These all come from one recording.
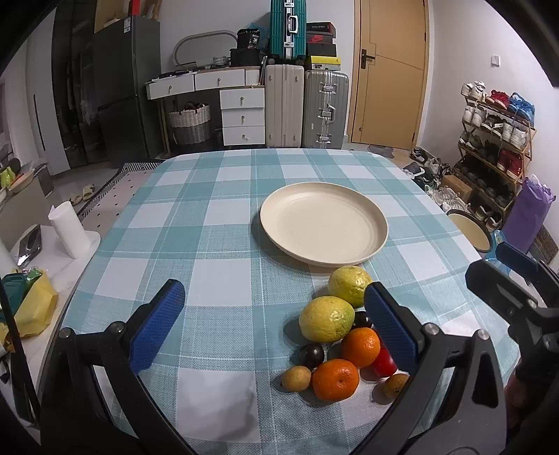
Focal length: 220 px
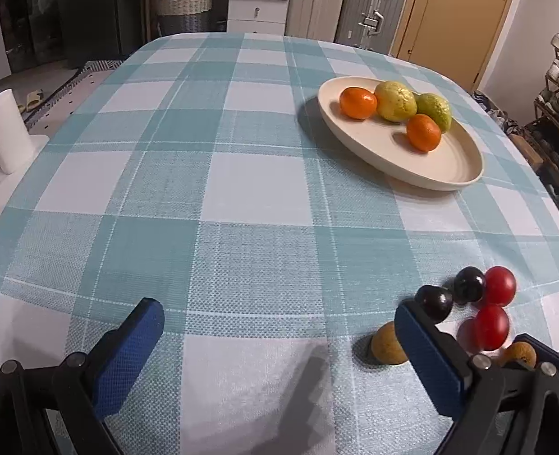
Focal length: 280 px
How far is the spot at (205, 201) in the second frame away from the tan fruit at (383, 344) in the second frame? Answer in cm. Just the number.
14.5
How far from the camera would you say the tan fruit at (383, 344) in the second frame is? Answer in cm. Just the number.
12.6
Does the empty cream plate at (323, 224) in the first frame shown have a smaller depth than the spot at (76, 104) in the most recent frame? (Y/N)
Y.
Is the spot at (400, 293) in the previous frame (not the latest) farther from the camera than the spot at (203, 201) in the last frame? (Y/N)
Y.
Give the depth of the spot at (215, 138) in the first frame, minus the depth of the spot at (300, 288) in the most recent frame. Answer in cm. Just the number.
161.8
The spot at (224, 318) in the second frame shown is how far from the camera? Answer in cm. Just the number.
14.3
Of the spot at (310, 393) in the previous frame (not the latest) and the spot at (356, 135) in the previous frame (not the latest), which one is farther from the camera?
spot at (356, 135) in the previous frame (not the latest)
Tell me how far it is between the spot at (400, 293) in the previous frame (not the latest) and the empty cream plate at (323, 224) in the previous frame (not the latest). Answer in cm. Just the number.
15.9
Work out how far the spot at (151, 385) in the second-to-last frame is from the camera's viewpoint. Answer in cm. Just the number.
13.8
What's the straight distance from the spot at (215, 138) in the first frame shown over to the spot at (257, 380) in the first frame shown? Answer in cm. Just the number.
191.1
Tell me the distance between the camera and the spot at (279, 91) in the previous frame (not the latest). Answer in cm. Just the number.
144.7
